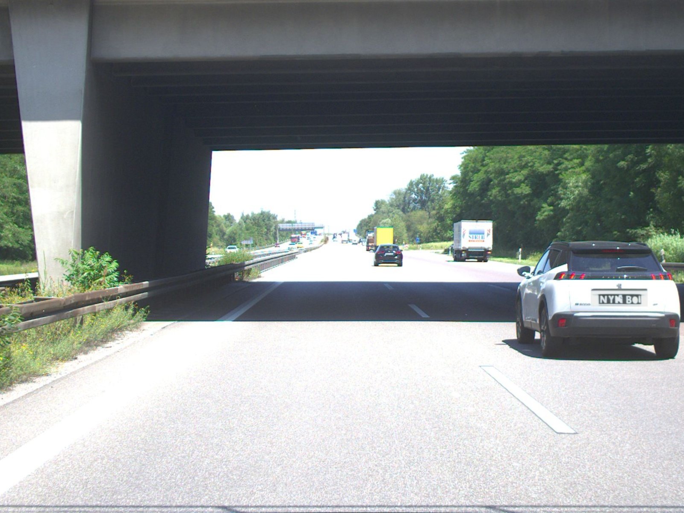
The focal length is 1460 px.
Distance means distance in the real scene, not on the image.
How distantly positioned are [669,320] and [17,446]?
898 cm

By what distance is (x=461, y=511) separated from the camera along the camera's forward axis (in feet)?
27.3

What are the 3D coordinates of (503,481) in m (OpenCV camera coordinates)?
(1.03, 1.42, 9.31)

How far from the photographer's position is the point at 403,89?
114 feet

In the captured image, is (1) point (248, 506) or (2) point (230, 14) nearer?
(1) point (248, 506)

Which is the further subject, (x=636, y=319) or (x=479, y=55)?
(x=479, y=55)

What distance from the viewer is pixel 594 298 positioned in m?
17.3

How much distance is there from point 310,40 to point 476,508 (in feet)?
62.8

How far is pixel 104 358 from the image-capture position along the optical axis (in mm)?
18869

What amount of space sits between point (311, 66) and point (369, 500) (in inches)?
844

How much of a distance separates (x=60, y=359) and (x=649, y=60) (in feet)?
54.6

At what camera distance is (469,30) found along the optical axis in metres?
26.9

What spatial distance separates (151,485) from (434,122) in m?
35.2

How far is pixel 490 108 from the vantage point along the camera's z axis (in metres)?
41.1

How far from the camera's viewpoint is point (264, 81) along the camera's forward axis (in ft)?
105

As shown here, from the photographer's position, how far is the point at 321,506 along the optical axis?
853cm

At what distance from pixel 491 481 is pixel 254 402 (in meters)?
4.88

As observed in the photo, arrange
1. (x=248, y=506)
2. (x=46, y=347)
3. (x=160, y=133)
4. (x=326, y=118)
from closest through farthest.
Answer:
(x=248, y=506), (x=46, y=347), (x=160, y=133), (x=326, y=118)

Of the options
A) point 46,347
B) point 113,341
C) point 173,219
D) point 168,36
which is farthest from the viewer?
point 173,219

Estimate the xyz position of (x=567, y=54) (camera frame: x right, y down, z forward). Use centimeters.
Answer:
(418, -371, 2710)

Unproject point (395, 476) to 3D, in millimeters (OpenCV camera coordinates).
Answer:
(347, 1417, 9519)

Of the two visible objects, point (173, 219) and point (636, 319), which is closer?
point (636, 319)

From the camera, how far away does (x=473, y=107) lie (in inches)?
1617
